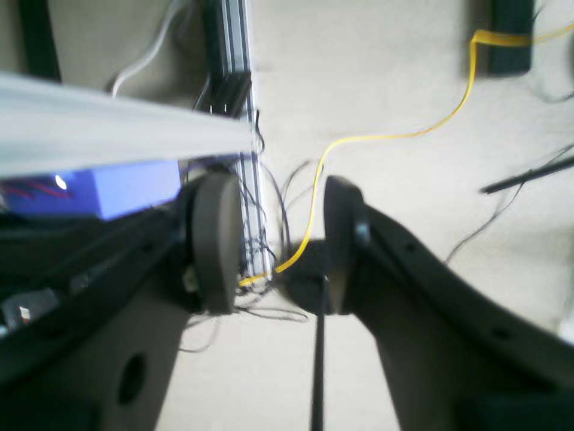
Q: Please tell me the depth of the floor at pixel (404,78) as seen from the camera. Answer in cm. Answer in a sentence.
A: The camera is separated from the floor at pixel (404,78) by 79.8 cm.
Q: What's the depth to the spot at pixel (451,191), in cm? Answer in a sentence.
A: From the lens, the spot at pixel (451,191) is about 83.4 cm away.
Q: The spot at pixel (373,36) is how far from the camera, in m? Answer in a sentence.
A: The spot at pixel (373,36) has a depth from the camera of 0.788 m.
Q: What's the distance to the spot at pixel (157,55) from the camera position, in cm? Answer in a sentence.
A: The distance from the camera to the spot at pixel (157,55) is 86.8 cm.
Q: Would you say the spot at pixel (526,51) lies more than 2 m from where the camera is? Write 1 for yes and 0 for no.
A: 0
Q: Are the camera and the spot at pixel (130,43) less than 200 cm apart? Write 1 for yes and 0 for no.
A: 1
